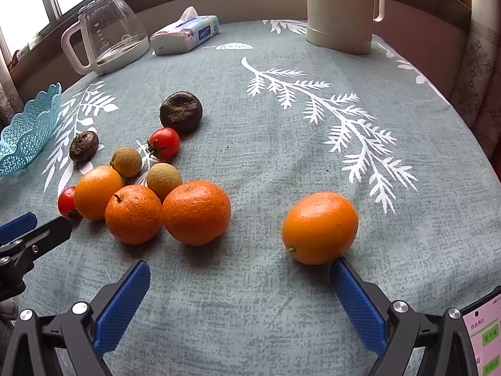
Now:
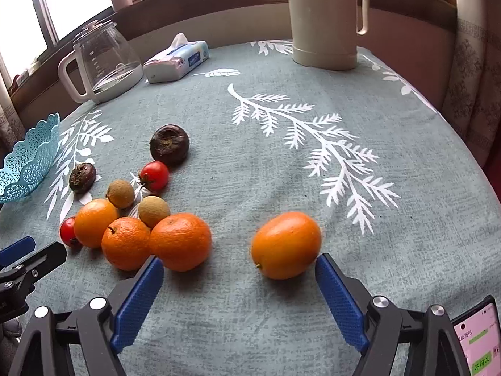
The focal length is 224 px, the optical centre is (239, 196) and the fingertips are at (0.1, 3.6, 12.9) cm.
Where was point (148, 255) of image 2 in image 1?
[158, 227]
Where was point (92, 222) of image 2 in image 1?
[95, 191]
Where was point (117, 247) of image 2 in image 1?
[124, 218]
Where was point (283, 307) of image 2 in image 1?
[307, 286]
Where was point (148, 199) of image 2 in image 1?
[159, 166]
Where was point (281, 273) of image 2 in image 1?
[315, 258]
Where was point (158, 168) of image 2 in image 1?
[169, 135]
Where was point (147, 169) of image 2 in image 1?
[157, 135]
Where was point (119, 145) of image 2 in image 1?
[123, 113]
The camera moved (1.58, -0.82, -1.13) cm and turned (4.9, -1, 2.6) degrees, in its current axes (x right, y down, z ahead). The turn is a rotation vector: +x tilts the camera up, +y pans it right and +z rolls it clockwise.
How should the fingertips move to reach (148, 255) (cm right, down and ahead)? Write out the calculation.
Match in image 1: (158, 227)
Lens distortion: too large to triangulate
Depth: about 14.2 cm
Right of the camera: about -6.3 cm
Down from the camera: about 4.0 cm
Offset = (right, down, depth) - fingertips = (-6.3, 4.0, 14.2) - (0.1, 3.6, 12.9) = (-6.4, 0.4, 1.3) cm
Is that point where the fingertips would close? no
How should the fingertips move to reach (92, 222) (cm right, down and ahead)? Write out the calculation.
Match in image 1: (95, 191)
Lens distortion: too large to triangulate
Depth: about 15.2 cm
Right of the camera: about -11.9 cm
Down from the camera: about 2.1 cm
Offset = (right, down, depth) - fingertips = (-11.9, 2.1, 15.2) - (0.1, 3.6, 12.9) = (-12.0, -1.5, 2.3) cm
Is that point where the fingertips would close? no
